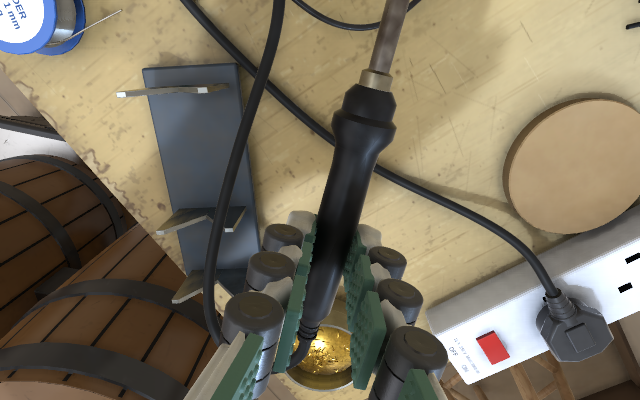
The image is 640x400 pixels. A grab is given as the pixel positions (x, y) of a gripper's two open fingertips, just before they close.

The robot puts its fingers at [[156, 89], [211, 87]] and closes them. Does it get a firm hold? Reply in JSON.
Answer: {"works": false, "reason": "too_narrow"}

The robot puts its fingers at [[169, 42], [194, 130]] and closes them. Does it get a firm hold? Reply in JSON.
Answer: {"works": true}

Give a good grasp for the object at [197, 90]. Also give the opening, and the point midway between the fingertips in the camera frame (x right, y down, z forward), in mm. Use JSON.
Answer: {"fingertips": [[179, 66], [188, 111]], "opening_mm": 25, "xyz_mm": [-80, -65, 211]}

